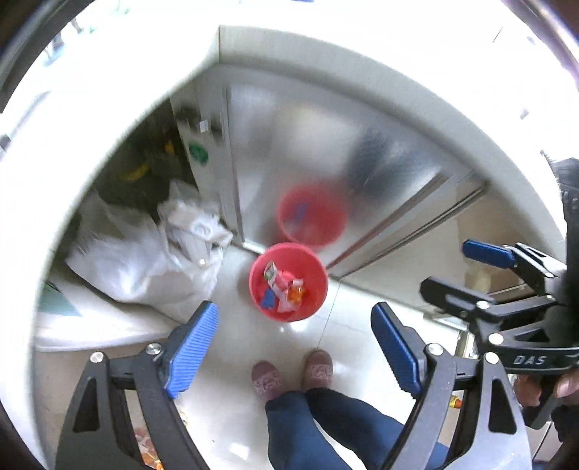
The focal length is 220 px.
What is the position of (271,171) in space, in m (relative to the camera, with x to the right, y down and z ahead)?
(-0.036, -0.120, 0.359)

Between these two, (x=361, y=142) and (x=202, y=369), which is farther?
(x=202, y=369)

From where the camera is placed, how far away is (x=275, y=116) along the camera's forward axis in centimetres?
24.4

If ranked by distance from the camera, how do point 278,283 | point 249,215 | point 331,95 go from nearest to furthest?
point 331,95 → point 249,215 → point 278,283

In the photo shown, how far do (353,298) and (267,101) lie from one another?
0.757 m

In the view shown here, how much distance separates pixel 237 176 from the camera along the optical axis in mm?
404

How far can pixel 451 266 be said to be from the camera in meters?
0.391

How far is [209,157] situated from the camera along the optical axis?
0.368 m

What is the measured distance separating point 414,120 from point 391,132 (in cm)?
3.4

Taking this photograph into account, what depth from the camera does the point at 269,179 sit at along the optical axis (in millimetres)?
385

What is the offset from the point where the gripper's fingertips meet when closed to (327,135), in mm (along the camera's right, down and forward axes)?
(42, -166, 117)

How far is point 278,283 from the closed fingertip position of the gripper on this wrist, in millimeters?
555

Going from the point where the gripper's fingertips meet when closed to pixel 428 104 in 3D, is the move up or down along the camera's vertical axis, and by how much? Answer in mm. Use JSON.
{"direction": "up", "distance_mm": 164}

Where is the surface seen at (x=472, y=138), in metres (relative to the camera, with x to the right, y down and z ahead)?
(0.181, -0.106, 0.153)

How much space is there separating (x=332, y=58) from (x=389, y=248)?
0.381m

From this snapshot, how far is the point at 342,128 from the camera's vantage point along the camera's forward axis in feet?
0.750

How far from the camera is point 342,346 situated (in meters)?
0.758

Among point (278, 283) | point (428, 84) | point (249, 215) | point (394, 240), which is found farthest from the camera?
point (278, 283)

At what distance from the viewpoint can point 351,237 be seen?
0.463 metres

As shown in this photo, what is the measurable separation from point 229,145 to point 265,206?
0.601 feet

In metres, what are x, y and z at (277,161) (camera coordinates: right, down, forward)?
(-0.025, -0.126, 0.332)

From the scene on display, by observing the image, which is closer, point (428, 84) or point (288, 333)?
point (428, 84)

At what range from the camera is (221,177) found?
0.423 m

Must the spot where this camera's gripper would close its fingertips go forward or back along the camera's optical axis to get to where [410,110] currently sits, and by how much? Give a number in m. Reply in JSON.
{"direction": "forward", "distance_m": 0.036}

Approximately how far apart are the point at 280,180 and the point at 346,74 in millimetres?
234

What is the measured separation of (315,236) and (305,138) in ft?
0.967
